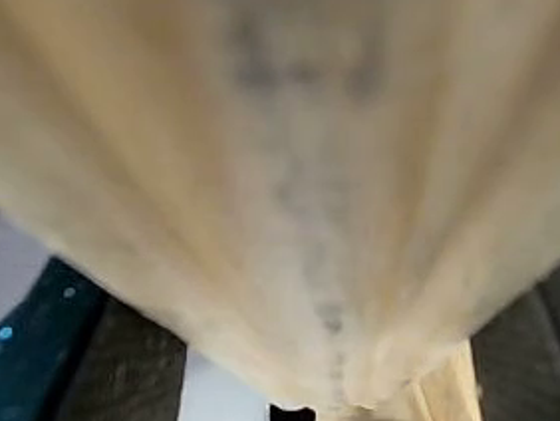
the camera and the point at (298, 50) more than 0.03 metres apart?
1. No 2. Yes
2
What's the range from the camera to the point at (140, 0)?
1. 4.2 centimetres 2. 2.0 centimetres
1
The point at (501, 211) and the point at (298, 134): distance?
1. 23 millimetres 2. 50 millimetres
1
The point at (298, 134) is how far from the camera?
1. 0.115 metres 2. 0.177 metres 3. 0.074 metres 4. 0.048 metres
4
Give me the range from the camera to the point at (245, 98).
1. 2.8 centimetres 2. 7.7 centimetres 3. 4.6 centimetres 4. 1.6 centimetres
3
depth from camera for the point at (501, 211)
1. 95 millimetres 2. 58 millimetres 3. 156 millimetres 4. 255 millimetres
2
